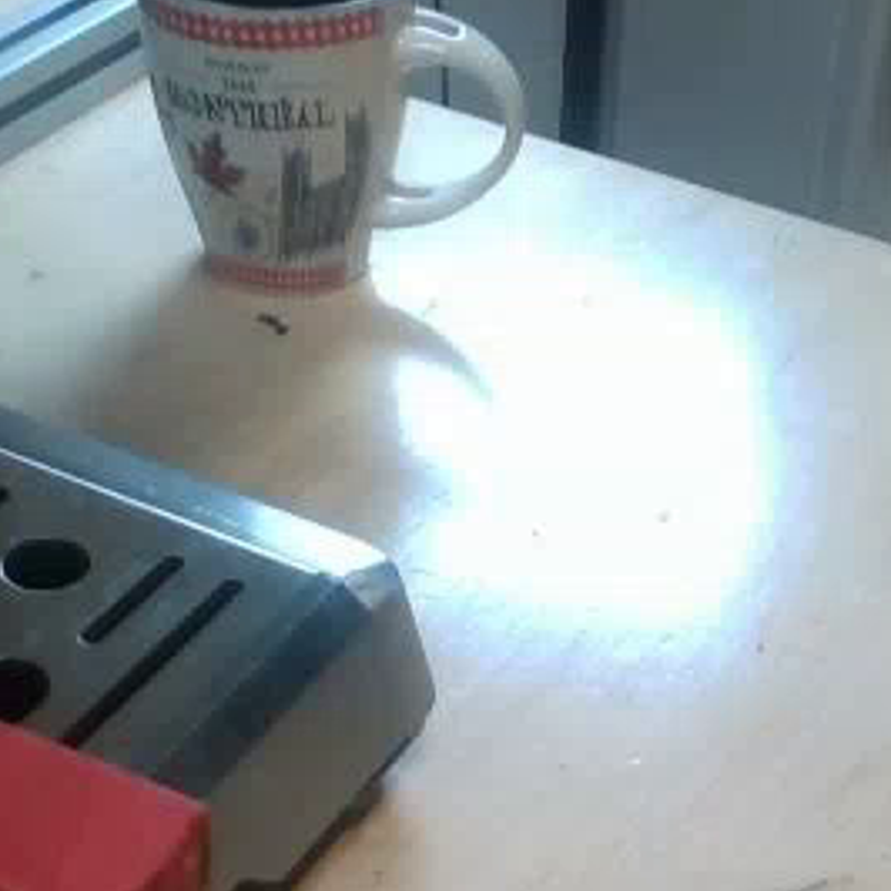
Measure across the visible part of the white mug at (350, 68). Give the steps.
Actual span ≈ 9.7 cm
Edges: (166, 130), (471, 28)
Span in pixels = √((471 − 166)² + (130 − 28)²) = 322 px
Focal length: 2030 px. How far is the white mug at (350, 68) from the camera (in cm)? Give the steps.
Depth = focal length × actual span ÷ span in pixels = 2030 × 9.7 ÷ 322 = 61.2 cm
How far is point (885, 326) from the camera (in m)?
0.67
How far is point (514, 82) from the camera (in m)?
0.63
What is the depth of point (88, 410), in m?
0.59
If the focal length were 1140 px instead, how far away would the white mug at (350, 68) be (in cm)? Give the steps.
Depth = focal length × actual span ÷ span in pixels = 1140 × 9.7 ÷ 322 = 34.3 cm
